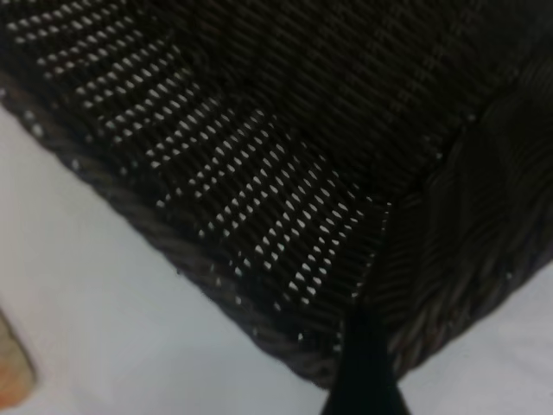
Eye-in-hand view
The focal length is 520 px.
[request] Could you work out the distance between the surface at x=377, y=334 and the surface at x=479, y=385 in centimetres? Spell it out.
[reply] Nineteen centimetres.
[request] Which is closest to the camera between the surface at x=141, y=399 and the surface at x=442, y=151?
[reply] The surface at x=442, y=151.
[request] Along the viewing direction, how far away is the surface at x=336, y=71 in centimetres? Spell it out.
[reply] Twenty-five centimetres.
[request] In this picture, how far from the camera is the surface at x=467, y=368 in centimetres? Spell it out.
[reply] Twenty-seven centimetres.
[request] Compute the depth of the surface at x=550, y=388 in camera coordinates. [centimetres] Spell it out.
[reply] Twenty-five centimetres.
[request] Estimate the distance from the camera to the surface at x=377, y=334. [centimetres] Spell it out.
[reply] Eleven centimetres.
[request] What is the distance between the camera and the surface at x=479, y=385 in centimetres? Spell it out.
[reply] Twenty-seven centimetres.
